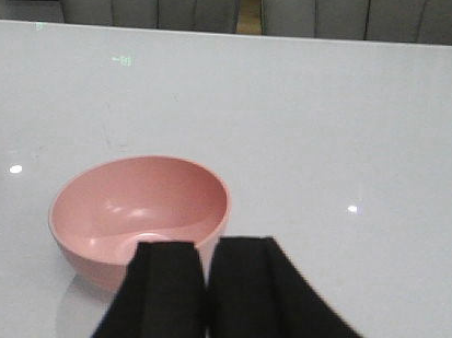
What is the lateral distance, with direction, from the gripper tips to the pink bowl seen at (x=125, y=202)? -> 0.063 metres left.
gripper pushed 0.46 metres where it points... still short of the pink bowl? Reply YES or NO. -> NO.
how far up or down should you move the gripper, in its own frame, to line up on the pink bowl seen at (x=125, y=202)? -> 0.145 metres down.
